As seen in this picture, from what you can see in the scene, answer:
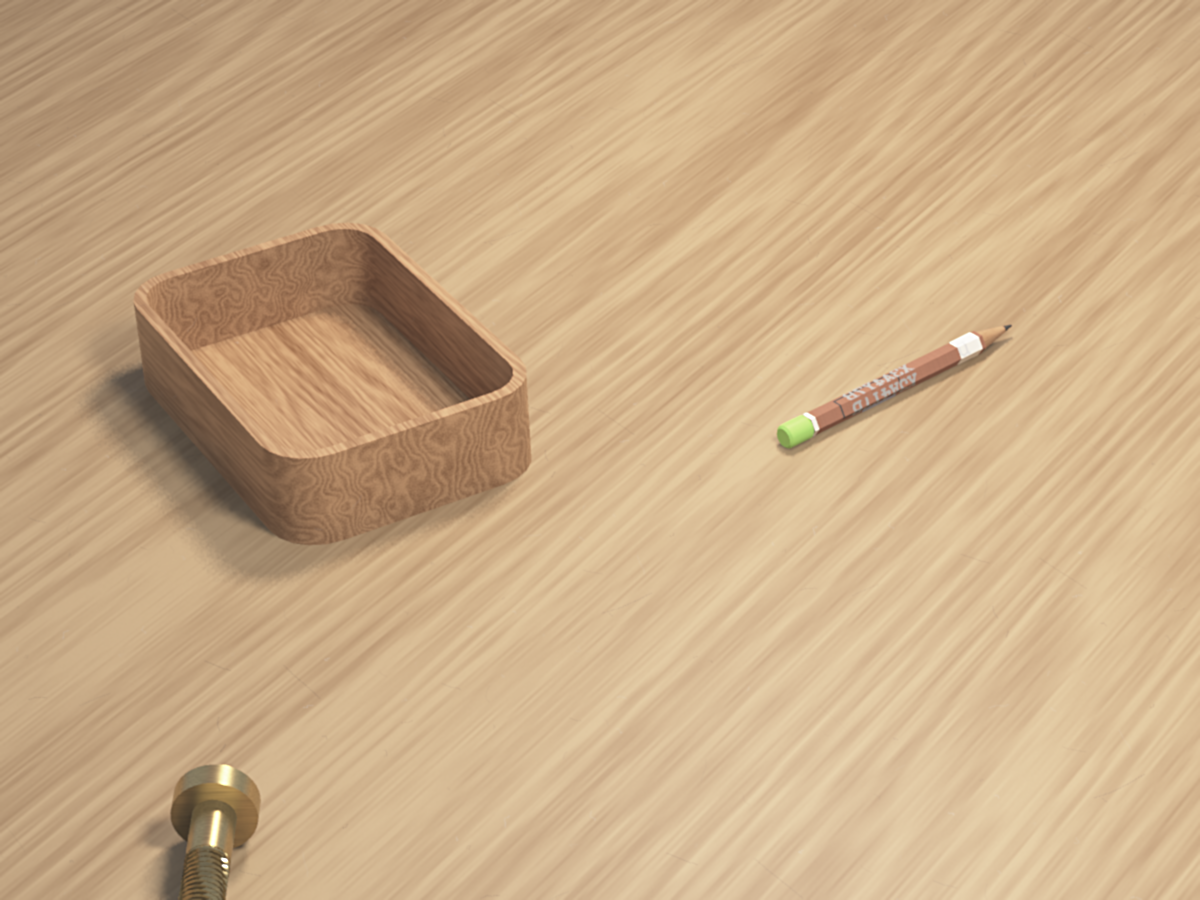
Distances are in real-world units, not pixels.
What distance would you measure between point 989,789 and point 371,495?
0.286 m

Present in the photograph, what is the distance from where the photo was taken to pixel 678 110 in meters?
1.546

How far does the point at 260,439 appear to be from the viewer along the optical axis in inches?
48.60

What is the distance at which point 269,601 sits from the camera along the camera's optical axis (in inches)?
47.80

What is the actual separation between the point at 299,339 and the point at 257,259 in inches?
1.56

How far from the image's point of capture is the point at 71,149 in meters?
1.536

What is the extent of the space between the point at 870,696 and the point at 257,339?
0.361 metres

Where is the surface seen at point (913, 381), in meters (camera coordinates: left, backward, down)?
(-0.132, -1.319, -0.029)

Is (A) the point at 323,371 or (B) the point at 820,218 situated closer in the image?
(A) the point at 323,371

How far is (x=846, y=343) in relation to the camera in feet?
4.453

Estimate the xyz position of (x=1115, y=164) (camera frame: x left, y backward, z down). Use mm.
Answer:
(-244, -1483, -135)

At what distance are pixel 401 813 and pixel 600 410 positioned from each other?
0.268 metres

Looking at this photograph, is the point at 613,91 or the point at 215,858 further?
the point at 613,91

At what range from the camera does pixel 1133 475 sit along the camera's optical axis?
1.264 metres

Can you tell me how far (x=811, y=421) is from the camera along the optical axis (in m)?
1.291

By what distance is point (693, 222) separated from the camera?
145.2 centimetres

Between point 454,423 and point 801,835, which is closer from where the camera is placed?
point 801,835
